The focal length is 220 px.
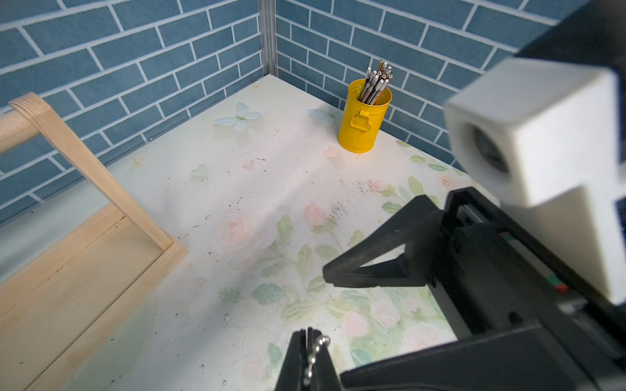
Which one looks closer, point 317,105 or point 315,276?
point 315,276

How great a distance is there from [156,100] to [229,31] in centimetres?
24.5

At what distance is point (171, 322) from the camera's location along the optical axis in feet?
1.027

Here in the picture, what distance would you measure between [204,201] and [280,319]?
251 millimetres

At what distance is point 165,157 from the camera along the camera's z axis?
47.4 cm

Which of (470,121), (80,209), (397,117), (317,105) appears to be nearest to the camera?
(470,121)

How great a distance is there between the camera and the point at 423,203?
134 mm

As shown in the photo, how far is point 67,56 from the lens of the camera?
0.357 metres

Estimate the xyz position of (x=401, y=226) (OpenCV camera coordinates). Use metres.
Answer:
(0.056, 0.010, 0.128)

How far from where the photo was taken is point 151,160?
46.7 cm

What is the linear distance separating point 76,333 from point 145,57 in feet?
1.532

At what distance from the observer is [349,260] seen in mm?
139

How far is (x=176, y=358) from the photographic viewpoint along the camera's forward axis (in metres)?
0.292

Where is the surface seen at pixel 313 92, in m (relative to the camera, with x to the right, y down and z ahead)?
(0.022, -0.339, 0.674)

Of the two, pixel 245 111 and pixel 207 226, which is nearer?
pixel 207 226

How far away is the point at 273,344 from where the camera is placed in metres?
0.308

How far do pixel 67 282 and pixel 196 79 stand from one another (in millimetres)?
467

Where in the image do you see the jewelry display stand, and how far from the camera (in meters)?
[67,270], 0.338 meters

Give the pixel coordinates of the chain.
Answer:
[316, 348]
